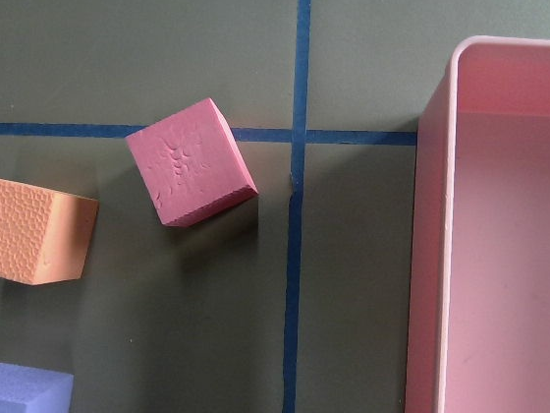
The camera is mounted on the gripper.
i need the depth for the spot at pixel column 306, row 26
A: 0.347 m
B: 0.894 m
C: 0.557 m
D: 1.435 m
A
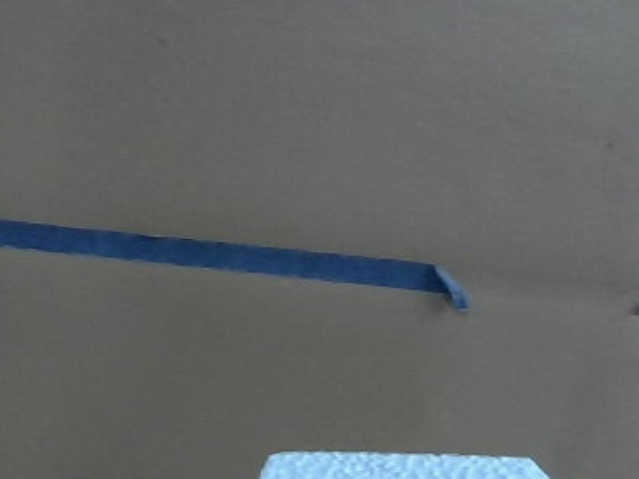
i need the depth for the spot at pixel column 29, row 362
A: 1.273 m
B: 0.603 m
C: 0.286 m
C
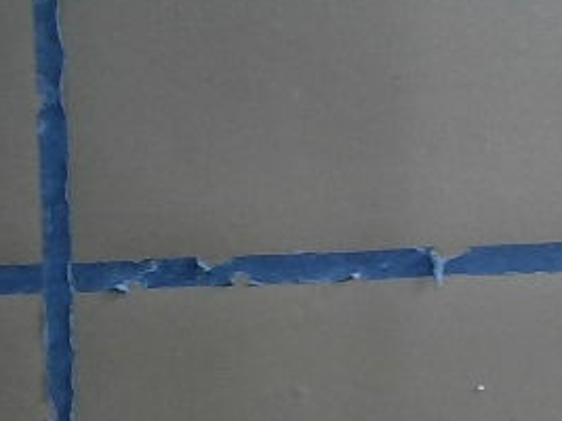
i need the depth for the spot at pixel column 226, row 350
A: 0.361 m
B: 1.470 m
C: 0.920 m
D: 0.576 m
A
